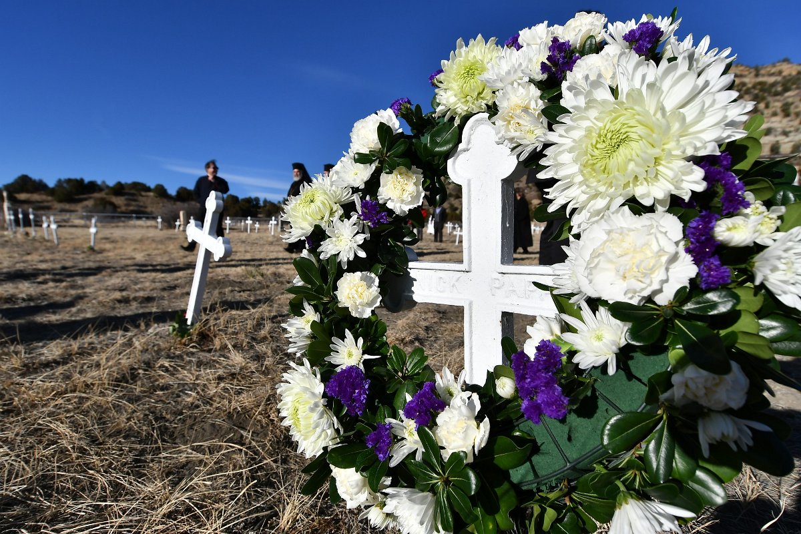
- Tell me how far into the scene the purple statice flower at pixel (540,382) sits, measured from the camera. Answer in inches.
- Approximately 15.9 inches
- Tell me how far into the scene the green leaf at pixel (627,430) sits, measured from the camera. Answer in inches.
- Approximately 14.4 inches
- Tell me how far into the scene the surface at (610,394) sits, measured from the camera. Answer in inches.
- Approximately 15.9 inches
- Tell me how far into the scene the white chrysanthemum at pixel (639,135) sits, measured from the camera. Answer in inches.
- Approximately 14.2 inches
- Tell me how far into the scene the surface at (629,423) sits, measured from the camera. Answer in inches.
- Approximately 14.4 inches
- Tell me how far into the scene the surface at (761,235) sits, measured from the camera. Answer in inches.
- Approximately 13.7 inches
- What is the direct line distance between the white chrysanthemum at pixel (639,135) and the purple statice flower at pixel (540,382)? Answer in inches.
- Approximately 7.8 inches
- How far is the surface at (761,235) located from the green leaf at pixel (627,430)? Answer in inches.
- Approximately 6.4 inches
